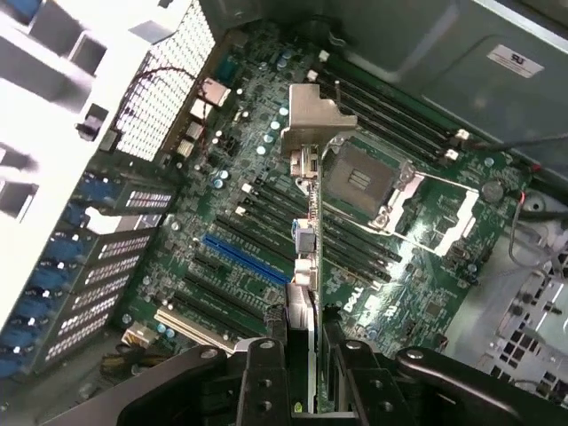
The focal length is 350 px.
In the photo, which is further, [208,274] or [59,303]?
[208,274]

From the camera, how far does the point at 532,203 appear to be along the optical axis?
339 mm

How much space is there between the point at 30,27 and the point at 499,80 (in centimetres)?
38.0

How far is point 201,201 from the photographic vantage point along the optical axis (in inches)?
12.87

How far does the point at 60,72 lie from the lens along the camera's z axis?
33.5cm

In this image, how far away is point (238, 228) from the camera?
1.050 feet

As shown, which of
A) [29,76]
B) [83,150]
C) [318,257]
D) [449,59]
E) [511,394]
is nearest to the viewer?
[511,394]

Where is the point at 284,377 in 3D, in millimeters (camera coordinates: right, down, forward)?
(0, 41, 88)

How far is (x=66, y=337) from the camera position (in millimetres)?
249

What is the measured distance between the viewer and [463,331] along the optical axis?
34.4 centimetres

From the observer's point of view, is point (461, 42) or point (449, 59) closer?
point (461, 42)

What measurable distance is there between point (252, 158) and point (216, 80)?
7.5cm

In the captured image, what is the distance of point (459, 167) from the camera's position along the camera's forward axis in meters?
0.324

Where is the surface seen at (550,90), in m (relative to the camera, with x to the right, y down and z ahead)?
(0.172, -0.081, 0.222)

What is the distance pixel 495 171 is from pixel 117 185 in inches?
12.67

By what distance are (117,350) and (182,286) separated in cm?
7.7

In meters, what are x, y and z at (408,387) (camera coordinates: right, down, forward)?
(0.035, 0.047, 0.095)

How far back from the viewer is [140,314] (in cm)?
33.0

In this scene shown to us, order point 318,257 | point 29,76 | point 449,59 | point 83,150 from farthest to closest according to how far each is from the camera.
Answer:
point 29,76
point 449,59
point 83,150
point 318,257

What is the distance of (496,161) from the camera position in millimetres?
324

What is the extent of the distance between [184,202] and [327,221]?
0.442 feet

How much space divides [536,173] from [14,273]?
41.6cm
